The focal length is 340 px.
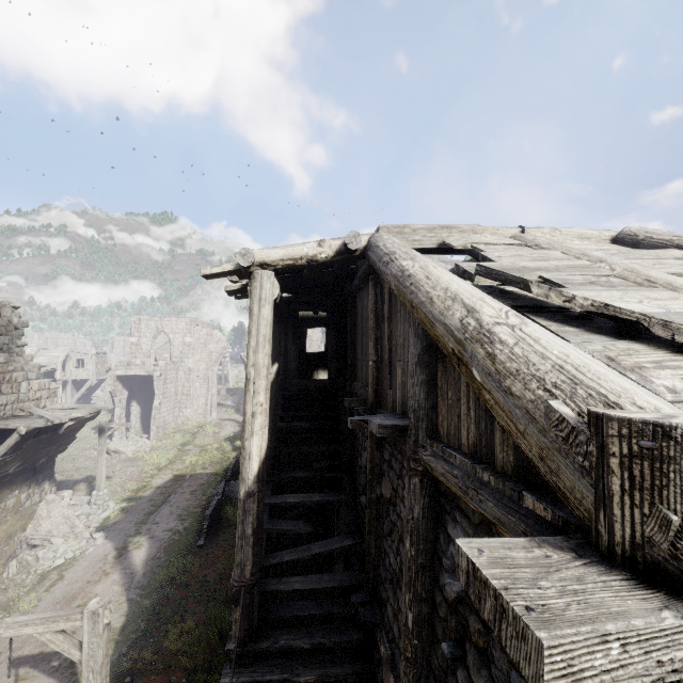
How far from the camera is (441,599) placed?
9.61 ft

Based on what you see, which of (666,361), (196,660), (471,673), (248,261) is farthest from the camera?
(196,660)

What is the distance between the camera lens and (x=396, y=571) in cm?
433

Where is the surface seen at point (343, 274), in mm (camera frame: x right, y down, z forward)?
(36, -1517, 7766)

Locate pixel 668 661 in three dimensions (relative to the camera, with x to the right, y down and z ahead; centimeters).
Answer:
(83, 81, 87)

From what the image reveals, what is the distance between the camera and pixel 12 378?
13.6m

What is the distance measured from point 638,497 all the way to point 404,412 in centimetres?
318

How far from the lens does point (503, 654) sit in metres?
2.03

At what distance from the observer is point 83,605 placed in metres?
11.7

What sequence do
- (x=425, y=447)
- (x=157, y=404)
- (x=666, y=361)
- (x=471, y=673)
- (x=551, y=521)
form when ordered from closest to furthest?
(x=551, y=521) < (x=666, y=361) < (x=471, y=673) < (x=425, y=447) < (x=157, y=404)

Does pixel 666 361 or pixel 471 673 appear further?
pixel 471 673

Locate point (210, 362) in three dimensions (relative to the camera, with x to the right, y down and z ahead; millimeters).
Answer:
(-13506, 2150, 35281)

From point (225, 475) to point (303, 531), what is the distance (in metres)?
17.6

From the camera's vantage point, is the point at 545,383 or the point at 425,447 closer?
the point at 545,383

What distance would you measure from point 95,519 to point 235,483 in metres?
6.87

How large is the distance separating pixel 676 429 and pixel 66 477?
2957 cm

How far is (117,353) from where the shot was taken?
71500mm

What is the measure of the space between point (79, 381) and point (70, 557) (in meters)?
29.6

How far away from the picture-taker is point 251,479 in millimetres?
5570

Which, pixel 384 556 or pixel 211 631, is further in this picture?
pixel 211 631

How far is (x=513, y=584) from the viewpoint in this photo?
3.48ft

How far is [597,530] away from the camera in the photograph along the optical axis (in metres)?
1.25

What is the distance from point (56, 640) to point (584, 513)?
26.3ft
